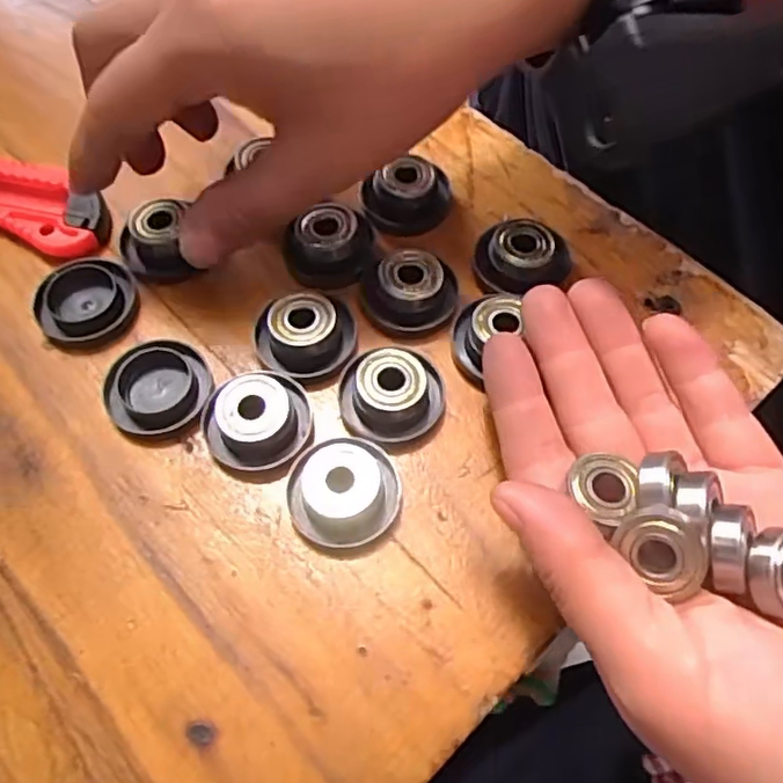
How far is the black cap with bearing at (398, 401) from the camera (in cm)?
21.8
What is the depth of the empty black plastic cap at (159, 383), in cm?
22.5
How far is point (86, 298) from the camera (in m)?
0.24
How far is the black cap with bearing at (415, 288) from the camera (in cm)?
23.6
